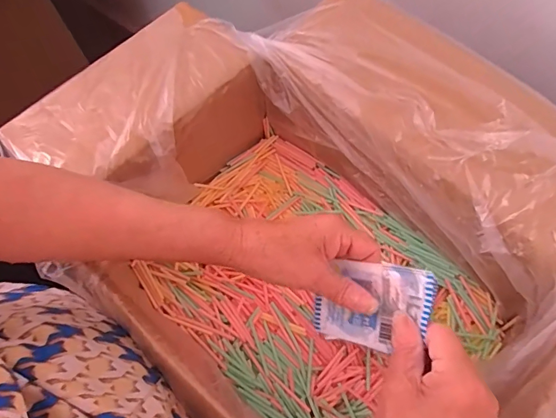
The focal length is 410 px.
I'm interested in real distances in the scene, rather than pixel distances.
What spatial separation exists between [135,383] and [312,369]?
0.645ft

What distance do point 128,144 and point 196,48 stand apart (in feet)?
0.405

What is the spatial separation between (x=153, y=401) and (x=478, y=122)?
355mm

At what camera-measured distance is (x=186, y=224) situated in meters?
0.301

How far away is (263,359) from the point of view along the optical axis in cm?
42.8

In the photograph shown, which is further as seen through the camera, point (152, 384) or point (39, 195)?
point (152, 384)

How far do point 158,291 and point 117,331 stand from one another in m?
0.099

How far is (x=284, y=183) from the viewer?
1.732 feet

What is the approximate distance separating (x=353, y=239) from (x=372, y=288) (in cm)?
4.7

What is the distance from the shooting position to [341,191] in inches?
19.99

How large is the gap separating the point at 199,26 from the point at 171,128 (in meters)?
0.127

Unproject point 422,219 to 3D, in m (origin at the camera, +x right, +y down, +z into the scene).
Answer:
(0.151, 0.011, 0.425)

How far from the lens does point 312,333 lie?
45.0 centimetres

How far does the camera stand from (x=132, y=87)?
39.3 centimetres

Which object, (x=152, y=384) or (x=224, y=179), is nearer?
(x=152, y=384)

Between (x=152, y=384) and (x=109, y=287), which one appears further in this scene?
(x=109, y=287)

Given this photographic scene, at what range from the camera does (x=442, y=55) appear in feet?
1.292

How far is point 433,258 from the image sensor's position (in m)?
0.472

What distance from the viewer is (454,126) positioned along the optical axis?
0.364 metres

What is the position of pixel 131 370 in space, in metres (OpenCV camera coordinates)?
(-0.111, 0.122, 0.307)

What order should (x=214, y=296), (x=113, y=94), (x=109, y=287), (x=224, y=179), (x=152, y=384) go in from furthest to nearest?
(x=224, y=179), (x=214, y=296), (x=113, y=94), (x=109, y=287), (x=152, y=384)

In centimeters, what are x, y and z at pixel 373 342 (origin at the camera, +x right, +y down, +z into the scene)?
(7.7, 10.8, 32.7)

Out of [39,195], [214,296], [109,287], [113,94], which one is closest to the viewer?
[39,195]
